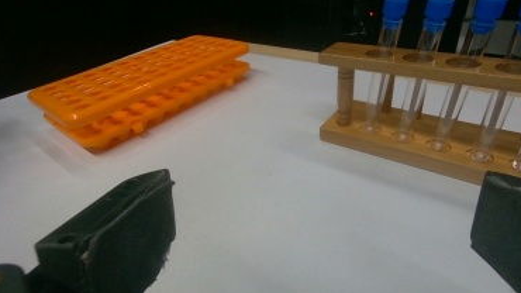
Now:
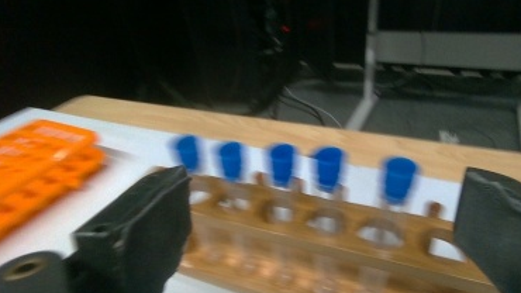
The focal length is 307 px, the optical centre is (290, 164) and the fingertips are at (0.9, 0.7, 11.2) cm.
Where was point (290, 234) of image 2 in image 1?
[484, 73]
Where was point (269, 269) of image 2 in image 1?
[424, 139]
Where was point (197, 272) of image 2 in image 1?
[353, 140]
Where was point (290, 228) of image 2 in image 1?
[483, 69]
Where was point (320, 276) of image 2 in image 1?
[476, 149]
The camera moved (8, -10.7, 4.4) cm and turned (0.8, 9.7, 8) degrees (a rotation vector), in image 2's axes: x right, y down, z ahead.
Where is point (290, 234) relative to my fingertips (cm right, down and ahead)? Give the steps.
Same point in image 1: (484, 73)
Lens distortion: small
Without the rotation = (484, 73) rotated by (-0.8, -9.7, -8) degrees = (405, 64)
Shift in y = 64 − 234 = -170 px
Pixels from centre = 64 − 164 = -100 px
Depth = (focal length × move down − pixels from centre × move ahead) / shift = (307 × (-10.7) − (-100) × 4.4) / (-170) = (-3284.9 − (-440)) / (-170) = -2844.9 / (-170) = 16.7 cm
Right of the camera = (x − centre x) × depth / focal length = (290 − 290) × 16.7 / 307 = 0.0 cm
Down from the camera = (y − centre y) × depth / focal length = (234 − 164) × 16.7 / 307 = 3.8 cm
Offset = (right, down, depth) − fingertips = (0.0, 3.8, 16.7) − (0.9, 0.7, 11.2) = (-0.9, 3.1, 5.5) cm
Between the fingers? no
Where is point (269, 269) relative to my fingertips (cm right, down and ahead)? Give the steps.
Same point in image 1: (424, 139)
Lens distortion: small
Without the rotation = (424, 139) rotated by (-0.8, -9.7, -8) degrees = (362, 131)
Shift in y = 131 − 269 = -138 px
Pixels from centre = 131 − 164 = -33 px
Depth = (focal length × move down − pixels from centre × move ahead) / shift = (307 × (-10.7) − (-33) × 4.4) / (-138) = (-3284.9 − (-145.2)) / (-138) = -3139.7 / (-138) = 22.8 cm
Right of the camera = (x − centre x) × depth / focal length = (269 − 290) × 22.8 / 307 = -1.6 cm
Down from the camera = (y − centre y) × depth / focal length = (269 − 164) × 22.8 / 307 = 7.8 cm
Offset = (right, down, depth) − fingertips = (-1.6, 7.8, 22.8) − (0.9, 0.7, 11.2) = (-2.5, 7.1, 11.6) cm
Between the fingers? no
